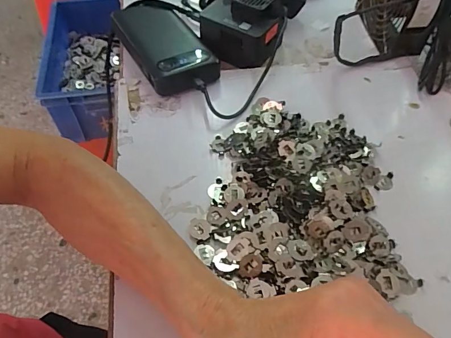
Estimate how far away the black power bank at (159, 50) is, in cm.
41.9
